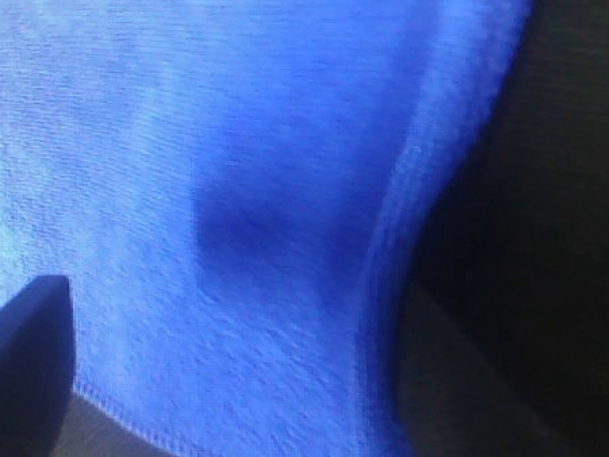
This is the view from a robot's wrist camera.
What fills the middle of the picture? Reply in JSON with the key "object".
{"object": "blue towel or cloth"}
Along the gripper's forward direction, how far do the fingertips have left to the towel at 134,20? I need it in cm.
2.7 cm
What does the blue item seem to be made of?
It seems to be made of a soft, fuzzy fabric, such as terry or microfibre.
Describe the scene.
A blurry close-up shows a bright blue, fuzzy cloth filling most of the left and centre of the view. It has a stitched edge along the bottom left and a thick rim on its right side. A dark surface lies to the right, and dark shapes that may be gripper fingers show at the lower left and lower right.
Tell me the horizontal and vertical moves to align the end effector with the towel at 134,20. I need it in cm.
1.7 cm left; 4.8 cm up
